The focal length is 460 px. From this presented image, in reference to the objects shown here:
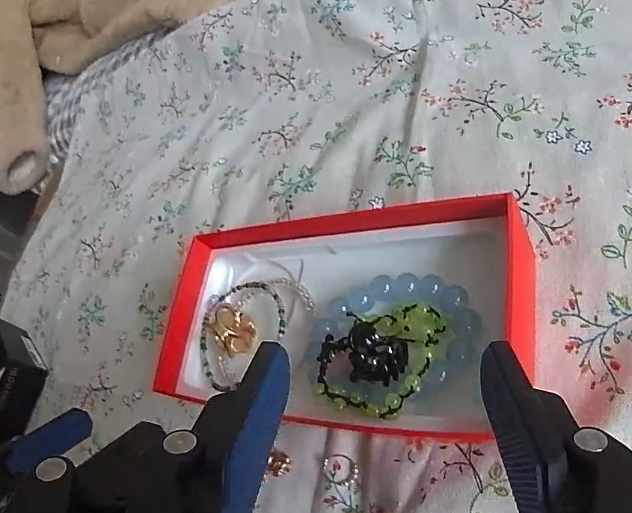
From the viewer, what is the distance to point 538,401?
0.273 feet

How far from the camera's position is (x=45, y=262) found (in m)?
0.490

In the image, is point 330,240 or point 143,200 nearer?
point 330,240

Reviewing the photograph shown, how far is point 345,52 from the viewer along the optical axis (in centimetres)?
37.7

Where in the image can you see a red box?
(523,283)

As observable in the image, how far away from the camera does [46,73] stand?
914mm

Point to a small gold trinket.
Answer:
(279, 463)

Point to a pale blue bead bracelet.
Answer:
[402,288]

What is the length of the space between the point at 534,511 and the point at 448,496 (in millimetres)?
128

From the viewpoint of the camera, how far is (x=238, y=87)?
17.81 inches

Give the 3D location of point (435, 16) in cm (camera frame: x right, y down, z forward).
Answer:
(9.5, -20.2, 34.0)

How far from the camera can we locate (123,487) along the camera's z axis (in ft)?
0.230

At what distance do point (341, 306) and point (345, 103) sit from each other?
204 mm

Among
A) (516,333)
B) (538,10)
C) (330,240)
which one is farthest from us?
(538,10)

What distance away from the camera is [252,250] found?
253 mm

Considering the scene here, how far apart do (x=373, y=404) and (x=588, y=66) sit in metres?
0.256

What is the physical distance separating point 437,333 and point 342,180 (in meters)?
0.143

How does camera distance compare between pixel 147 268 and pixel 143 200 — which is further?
pixel 143 200

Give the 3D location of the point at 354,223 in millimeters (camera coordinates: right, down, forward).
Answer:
(18, -15, 213)

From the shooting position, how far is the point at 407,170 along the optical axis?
0.269 metres
